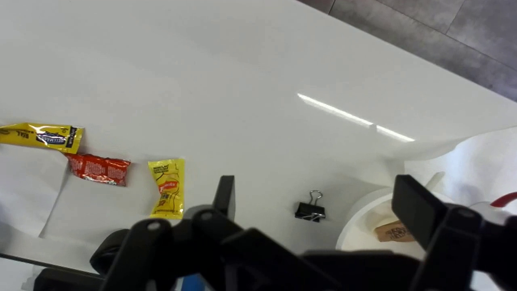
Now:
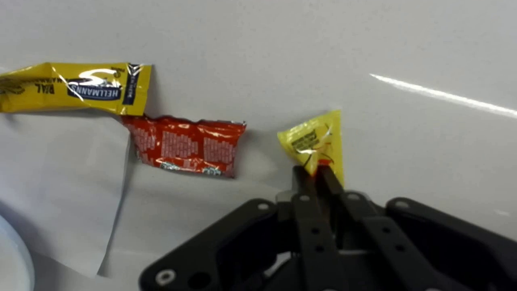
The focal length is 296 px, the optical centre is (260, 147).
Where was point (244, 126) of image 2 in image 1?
[129, 162]
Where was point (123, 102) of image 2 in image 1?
[66, 146]
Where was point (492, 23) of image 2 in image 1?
[243, 129]
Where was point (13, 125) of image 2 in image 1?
[1, 149]
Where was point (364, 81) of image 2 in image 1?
[190, 146]
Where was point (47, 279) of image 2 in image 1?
[3, 238]
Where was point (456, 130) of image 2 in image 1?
[234, 171]
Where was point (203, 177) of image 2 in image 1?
[107, 185]
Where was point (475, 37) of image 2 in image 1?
[236, 133]
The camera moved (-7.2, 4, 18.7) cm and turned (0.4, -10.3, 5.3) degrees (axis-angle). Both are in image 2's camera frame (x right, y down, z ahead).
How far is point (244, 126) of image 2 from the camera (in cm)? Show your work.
Same point in image 1: (129, 162)
Lens distortion: small
Corrected for the turn = (129, 162) rotated by (-0.4, 10.3, -5.3) degrees = (190, 172)
Disparity in x = 190 - 244 = -54 px
Pixels from centre = 190 - 260 = -70 px
Depth = (focal length * move right - pixels from centre * move ahead) / disparity = (296 * (-7.2) - (-70) * 18.7) / (-54) = (-2131.2 - (-1309)) / (-54) = -822.2 / (-54) = 15.2 cm
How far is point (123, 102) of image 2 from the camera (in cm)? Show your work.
Same point in image 1: (66, 146)
Lens distortion: small
Corrected for the turn = (66, 146) rotated by (-0.4, 10.3, -5.3) degrees = (135, 162)
Disparity in y = 162 - 102 = 60 px
Pixels from centre = 162 - 147 = 15 px
Depth = (focal length * move down - pixels from centre * move ahead) / disparity = (296 * 4 - 15 * 18.7) / 60 = (1184 - 280.5) / 60 = 903.5 / 60 = 15.1 cm
